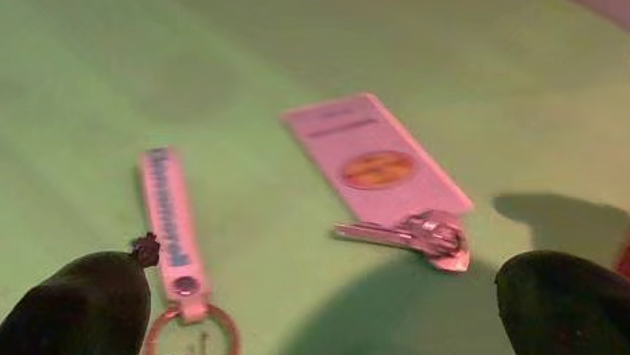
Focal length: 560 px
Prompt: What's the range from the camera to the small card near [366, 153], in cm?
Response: ~26.3 centimetres.

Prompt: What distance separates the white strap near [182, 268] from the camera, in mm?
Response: ~196 millimetres.

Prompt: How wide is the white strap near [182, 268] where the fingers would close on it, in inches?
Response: ~0.5 inches.

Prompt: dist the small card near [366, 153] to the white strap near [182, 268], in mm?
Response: ~110 millimetres.

